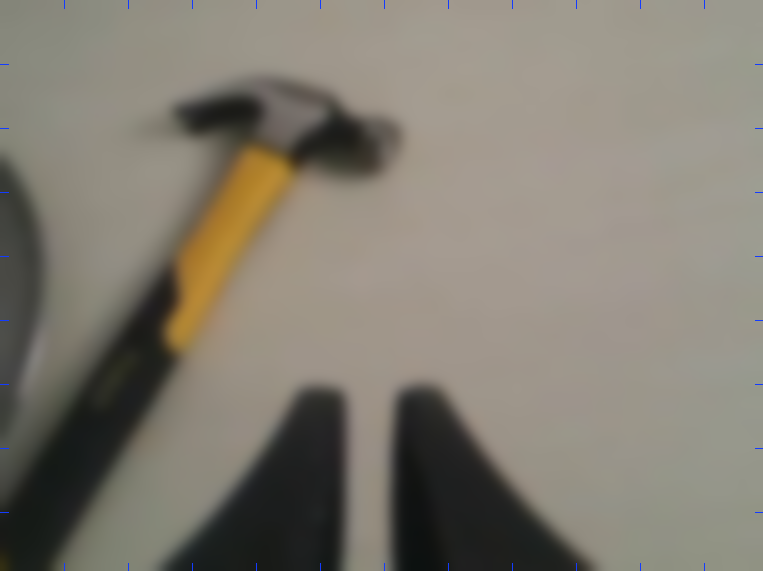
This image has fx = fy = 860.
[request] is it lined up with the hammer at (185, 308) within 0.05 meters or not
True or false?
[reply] False
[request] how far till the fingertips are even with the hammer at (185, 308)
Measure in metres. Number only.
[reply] 0.237
